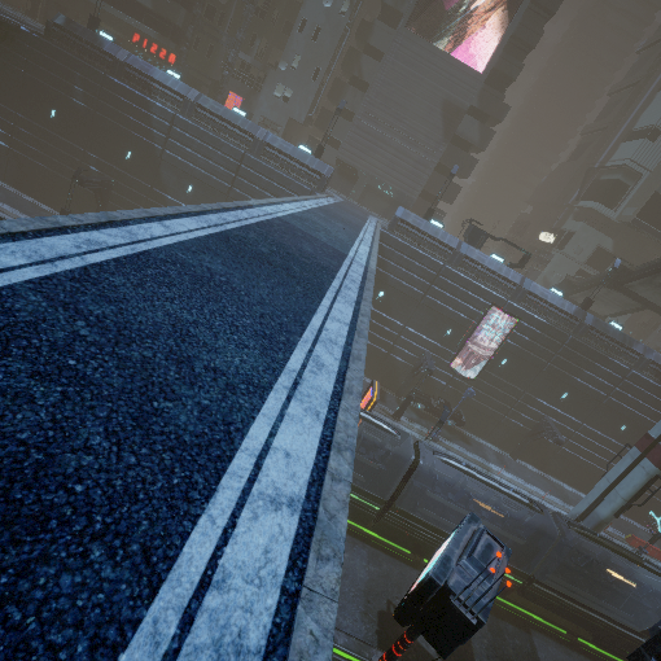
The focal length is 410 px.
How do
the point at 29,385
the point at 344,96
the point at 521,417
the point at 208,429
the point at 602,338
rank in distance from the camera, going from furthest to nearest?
the point at 344,96 → the point at 521,417 → the point at 602,338 → the point at 208,429 → the point at 29,385

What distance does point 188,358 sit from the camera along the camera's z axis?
4.52 m

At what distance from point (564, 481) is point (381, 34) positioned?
46.3m

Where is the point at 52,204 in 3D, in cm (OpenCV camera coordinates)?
(-2386, -1082, 3597)

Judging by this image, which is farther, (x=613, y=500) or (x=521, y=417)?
(x=521, y=417)

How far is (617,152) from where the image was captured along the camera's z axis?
163ft

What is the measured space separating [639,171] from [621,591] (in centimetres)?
4492

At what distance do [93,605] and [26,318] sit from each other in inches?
109

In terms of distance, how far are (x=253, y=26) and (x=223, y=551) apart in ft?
168

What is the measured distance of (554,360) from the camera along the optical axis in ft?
114

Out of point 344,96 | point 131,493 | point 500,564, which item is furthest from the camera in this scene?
point 344,96

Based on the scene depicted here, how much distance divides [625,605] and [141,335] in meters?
30.0

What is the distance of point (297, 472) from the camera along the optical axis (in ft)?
12.5

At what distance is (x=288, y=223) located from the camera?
1434 centimetres

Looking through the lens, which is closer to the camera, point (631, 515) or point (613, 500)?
point (613, 500)

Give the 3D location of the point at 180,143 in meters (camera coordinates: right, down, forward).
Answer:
(-11.81, -14.75, 33.08)

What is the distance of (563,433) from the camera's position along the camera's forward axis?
120ft

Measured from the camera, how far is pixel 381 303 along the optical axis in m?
35.2

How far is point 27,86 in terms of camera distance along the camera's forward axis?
33.2 meters

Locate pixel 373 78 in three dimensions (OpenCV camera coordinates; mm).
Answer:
(4110, -23719, 39467)

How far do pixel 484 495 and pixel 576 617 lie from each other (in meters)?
7.56

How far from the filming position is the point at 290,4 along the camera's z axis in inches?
1719

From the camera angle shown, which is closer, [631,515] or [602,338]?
[602,338]
